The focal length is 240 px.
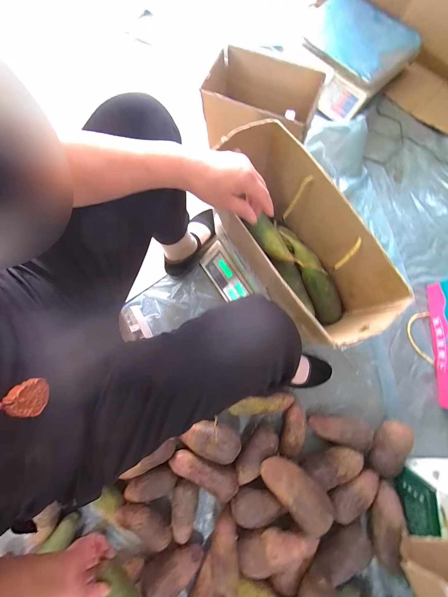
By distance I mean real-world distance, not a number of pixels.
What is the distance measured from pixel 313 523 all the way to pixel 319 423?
19.8 cm

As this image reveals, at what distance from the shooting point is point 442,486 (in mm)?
508

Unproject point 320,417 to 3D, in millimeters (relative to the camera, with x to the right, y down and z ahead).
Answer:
(254, 312, 627)

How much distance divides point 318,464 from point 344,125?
1.006 m

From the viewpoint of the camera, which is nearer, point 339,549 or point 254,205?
point 254,205

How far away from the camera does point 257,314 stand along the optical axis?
276 mm

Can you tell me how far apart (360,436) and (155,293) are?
66.0 cm

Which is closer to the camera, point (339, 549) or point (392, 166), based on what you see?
point (339, 549)

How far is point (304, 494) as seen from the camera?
1.616 ft

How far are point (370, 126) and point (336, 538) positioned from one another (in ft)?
3.898

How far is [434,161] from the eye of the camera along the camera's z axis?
79.2cm

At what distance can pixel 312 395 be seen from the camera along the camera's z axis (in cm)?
64.7

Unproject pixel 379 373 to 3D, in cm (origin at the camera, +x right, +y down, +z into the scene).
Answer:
(43.1, 20.7, 66.2)

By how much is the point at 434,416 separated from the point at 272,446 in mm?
476

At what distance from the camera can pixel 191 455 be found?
0.590 m

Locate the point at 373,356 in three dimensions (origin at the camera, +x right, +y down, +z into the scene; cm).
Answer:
(42.3, 16.4, 67.4)

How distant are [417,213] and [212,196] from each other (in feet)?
2.594

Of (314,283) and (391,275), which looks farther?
(314,283)

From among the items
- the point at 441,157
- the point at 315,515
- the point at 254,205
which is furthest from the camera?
the point at 441,157

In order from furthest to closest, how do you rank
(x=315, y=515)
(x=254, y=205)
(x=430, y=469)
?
(x=430, y=469) > (x=315, y=515) > (x=254, y=205)

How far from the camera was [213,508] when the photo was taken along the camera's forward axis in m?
0.615

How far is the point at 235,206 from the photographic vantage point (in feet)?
1.049

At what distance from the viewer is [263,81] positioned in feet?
1.916
